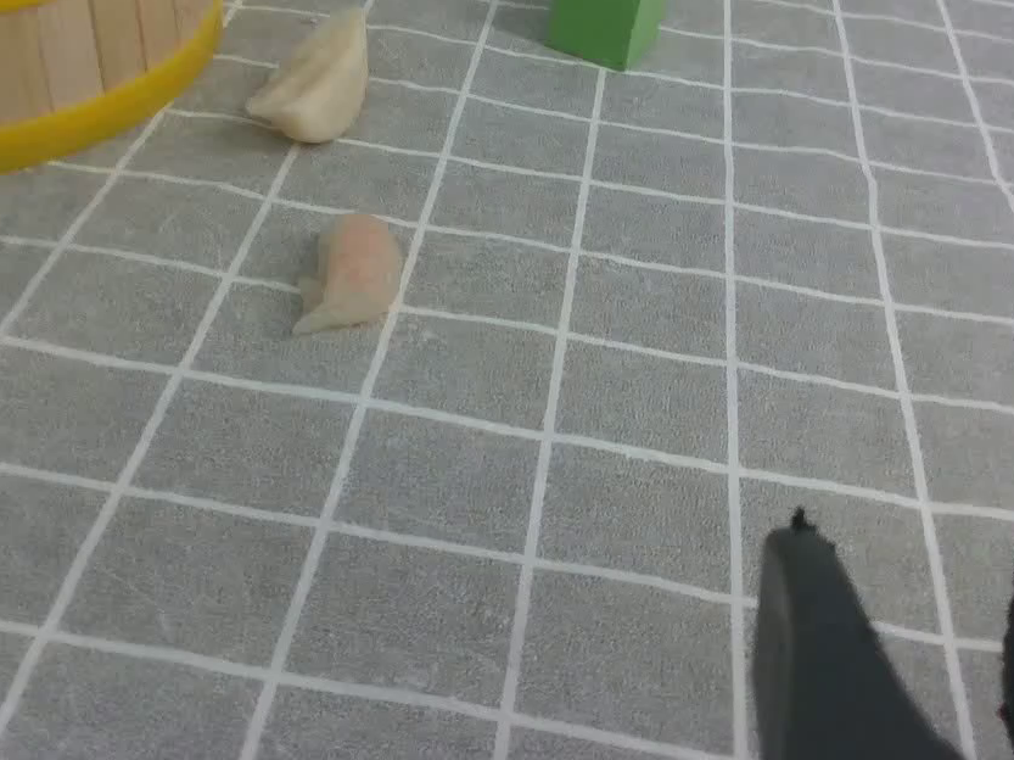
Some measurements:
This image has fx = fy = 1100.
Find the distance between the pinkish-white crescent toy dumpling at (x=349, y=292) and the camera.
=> About 0.302 metres
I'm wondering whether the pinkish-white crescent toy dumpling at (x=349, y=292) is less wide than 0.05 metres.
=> Yep
